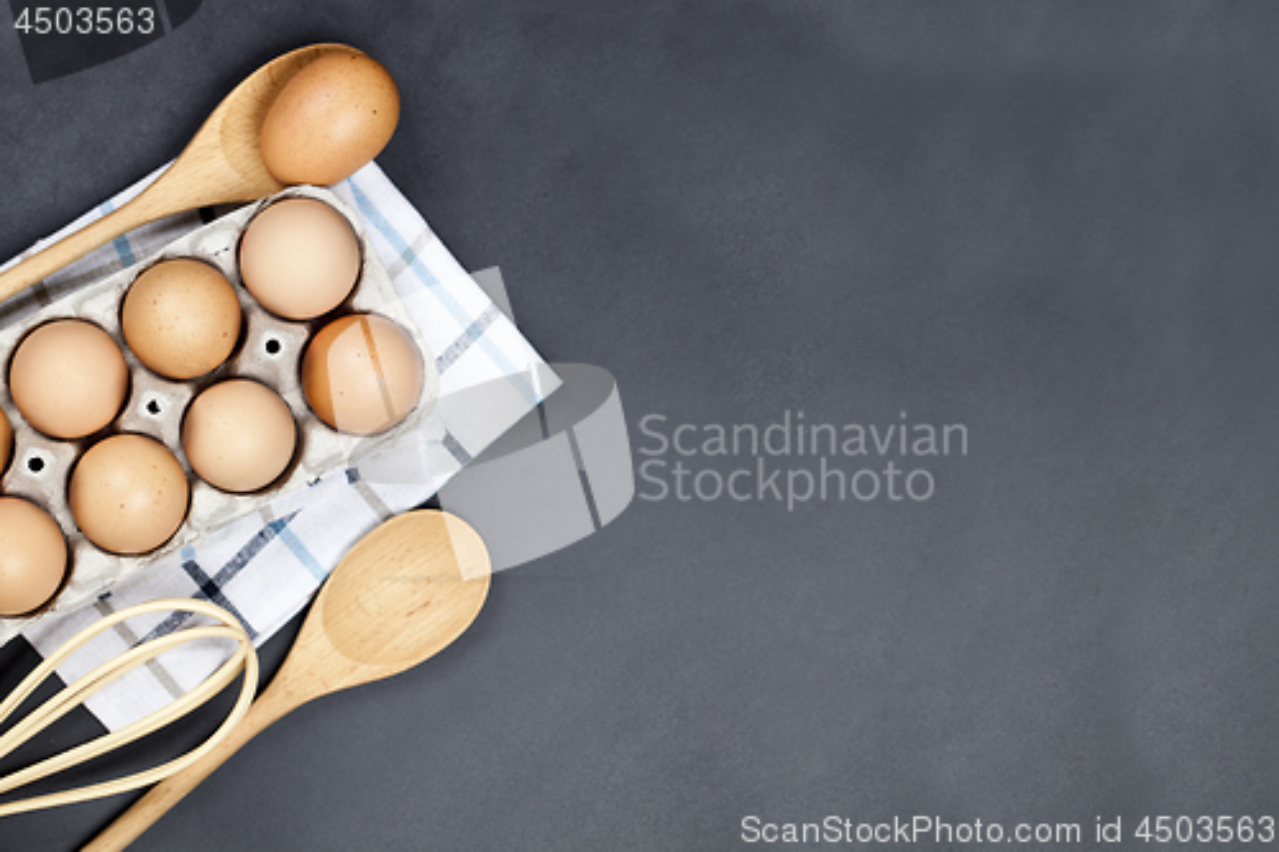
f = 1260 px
what is distance between the kitchen utensil at pixel (351, 638) and the brown egg at pixel (331, 121)
1) 0.319 metres 2) 0.199 metres 3) 0.511 metres

2

Depth check: which is nearer the camera, point (1229, 328) or the brown egg at pixel (331, 121)?
1) point (1229, 328) 2) the brown egg at pixel (331, 121)

2

Estimate the distance between the camera and the kitchen utensil at pixel (351, 638).
1) 0.499 metres 2) 0.710 metres

1

Distance between point (998, 83) and point (630, 98) please
1) 0.250 metres 2) 0.158 metres

2

Compute the norm of the vector from point (819, 80) to point (1229, 328).
1) 0.736 metres 2) 0.316 metres 3) 0.482 metres 4) 0.207 metres

4

